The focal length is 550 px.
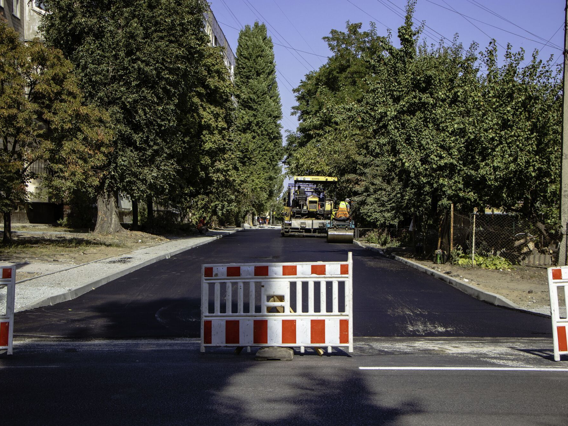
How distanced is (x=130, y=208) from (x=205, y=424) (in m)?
46.7

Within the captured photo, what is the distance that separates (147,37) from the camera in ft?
86.7

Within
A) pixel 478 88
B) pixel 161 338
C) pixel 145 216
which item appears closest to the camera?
pixel 161 338

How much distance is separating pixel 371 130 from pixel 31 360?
18.6 meters

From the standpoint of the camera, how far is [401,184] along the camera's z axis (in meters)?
22.7

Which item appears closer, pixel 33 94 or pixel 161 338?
pixel 161 338

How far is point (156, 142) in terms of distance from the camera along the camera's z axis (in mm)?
26977

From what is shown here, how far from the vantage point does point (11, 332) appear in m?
6.75

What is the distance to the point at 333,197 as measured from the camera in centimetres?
3814

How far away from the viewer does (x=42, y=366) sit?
6.26m

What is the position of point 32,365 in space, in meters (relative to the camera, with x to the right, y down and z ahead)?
(-2.87, 1.74, 6.31)

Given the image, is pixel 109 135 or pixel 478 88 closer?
pixel 478 88

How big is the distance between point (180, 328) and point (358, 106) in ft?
51.7

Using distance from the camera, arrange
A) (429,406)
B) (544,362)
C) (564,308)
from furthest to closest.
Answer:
(564,308), (544,362), (429,406)

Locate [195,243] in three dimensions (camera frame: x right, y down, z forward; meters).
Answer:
(-4.61, 1.58, 28.64)

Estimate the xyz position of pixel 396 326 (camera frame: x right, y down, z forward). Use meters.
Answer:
(1.82, 1.83, 8.79)

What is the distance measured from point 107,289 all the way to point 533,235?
41.9 feet

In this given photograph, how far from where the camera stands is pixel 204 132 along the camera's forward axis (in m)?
34.9

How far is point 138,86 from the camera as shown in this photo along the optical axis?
85.6 ft

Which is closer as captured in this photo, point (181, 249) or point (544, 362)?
point (544, 362)

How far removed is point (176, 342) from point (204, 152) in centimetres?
2855

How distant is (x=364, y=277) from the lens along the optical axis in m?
14.9

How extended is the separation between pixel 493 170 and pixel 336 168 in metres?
21.3
